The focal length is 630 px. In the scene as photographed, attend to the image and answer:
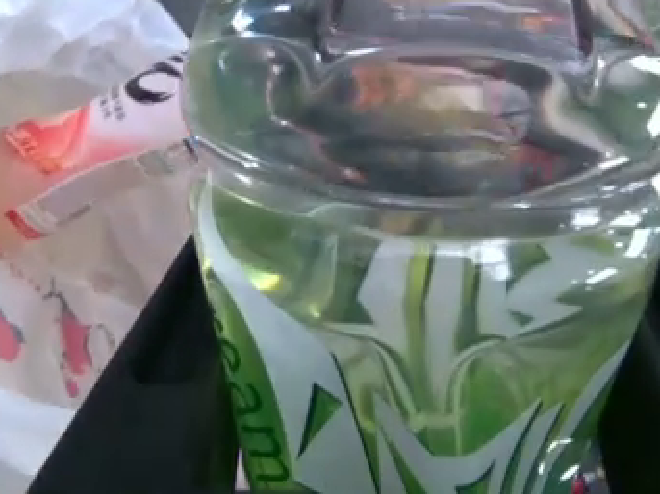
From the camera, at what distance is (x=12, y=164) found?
0.366 metres

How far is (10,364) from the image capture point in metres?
0.347

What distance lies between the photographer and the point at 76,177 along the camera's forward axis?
372 mm

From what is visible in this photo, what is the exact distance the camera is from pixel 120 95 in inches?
14.41

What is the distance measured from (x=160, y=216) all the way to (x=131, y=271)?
0.062 m

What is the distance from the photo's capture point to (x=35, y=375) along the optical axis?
0.365 m

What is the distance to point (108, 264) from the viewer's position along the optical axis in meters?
0.498

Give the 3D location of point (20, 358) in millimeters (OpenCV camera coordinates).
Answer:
(-168, 60, 357)

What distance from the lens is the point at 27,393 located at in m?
0.351

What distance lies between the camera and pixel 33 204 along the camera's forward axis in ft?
1.230

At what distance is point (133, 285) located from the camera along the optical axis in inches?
20.24

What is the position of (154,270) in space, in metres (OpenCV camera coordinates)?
(-0.136, 0.018, 0.506)

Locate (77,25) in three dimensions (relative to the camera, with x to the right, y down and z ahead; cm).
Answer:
(-15.2, -13.5, 38.7)
